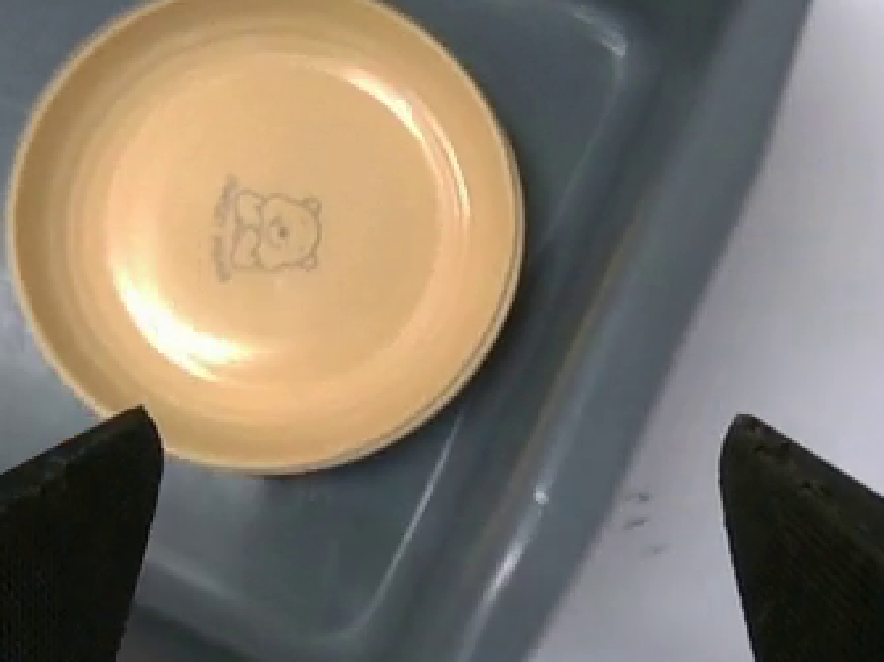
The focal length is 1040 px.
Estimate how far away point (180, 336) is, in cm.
41.8
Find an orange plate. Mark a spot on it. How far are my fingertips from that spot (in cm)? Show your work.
Where the fingertips would meet: at (436, 437), depth ≈ 14.9 cm
Orange plate: at (270, 204), depth ≈ 42.8 cm
Ahead = object depth − fingertip depth = 42.8 − 14.9 = 27.9 cm
Right of the fingertips ≈ -7.9 cm
Down from the fingertips ≈ -6.0 cm
Distance = √(ahead² + right² + down²) = √(27.9² + (-7.9)² + (-6.0)²) = 29.6 cm
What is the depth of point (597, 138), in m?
0.449
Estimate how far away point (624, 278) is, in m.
0.301
